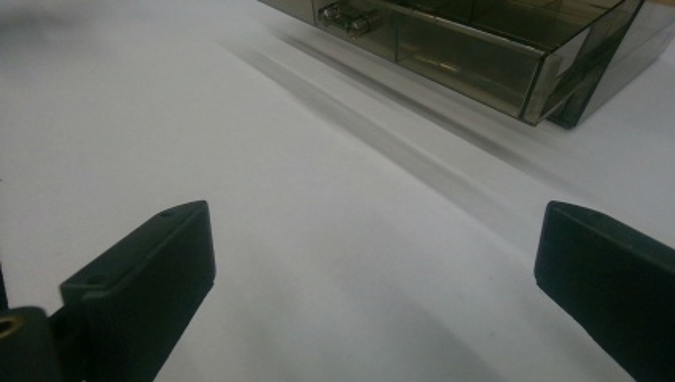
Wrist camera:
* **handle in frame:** Yes.
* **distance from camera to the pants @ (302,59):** Not in frame.
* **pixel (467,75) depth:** 15.5 centimetres.
